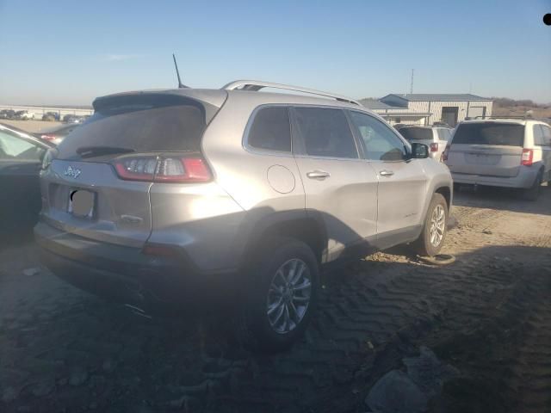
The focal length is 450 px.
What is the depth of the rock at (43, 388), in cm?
274.4
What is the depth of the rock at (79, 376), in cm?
286.1
